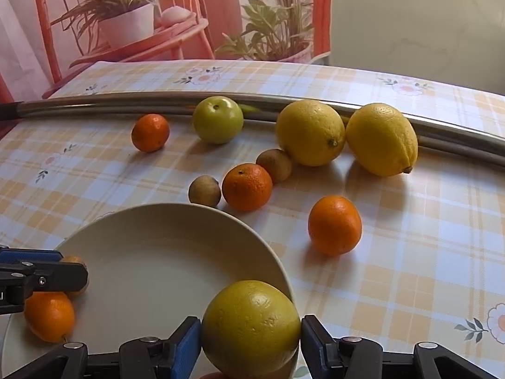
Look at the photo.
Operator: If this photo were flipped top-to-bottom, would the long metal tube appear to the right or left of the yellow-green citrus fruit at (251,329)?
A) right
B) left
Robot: A) right
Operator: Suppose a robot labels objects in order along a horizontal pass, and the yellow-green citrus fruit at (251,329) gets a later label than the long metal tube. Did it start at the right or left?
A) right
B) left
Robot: A) right
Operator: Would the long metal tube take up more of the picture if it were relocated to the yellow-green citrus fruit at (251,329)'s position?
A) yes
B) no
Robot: A) yes
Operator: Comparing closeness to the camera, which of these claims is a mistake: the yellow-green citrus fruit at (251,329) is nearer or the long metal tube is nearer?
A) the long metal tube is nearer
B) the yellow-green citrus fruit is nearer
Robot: A) the long metal tube is nearer
